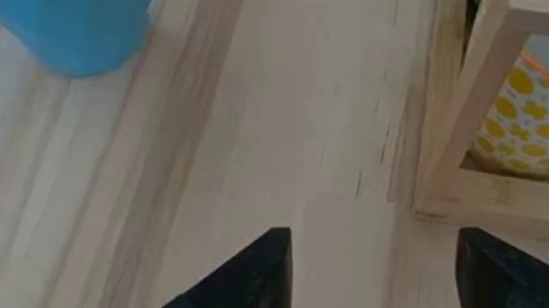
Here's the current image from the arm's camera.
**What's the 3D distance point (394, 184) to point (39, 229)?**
190 millimeters

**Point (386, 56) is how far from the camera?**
326 millimeters

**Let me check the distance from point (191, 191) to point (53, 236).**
74 millimeters

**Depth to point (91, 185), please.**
308 millimeters

